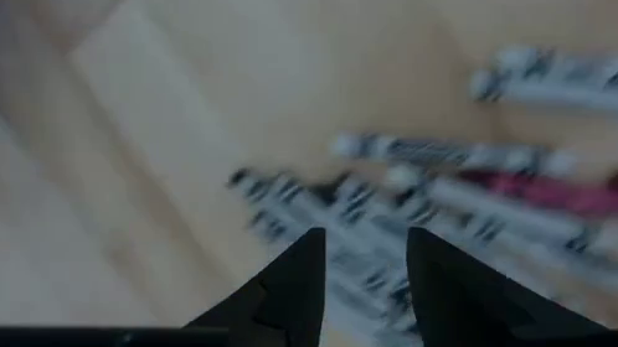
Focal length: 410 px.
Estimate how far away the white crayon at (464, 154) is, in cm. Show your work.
Actual size ≈ 8.7 cm
Endpoints: (334, 145), (573, 163)
Apparent size = √((573 − 334)² + (163 − 145)²) = 240 px
Depth = focal length × actual size ÷ apparent size = 410 × 8.7 ÷ 240 = 14.9 cm
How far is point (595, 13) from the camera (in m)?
0.132
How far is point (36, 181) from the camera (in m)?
0.194
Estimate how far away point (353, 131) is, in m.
0.157
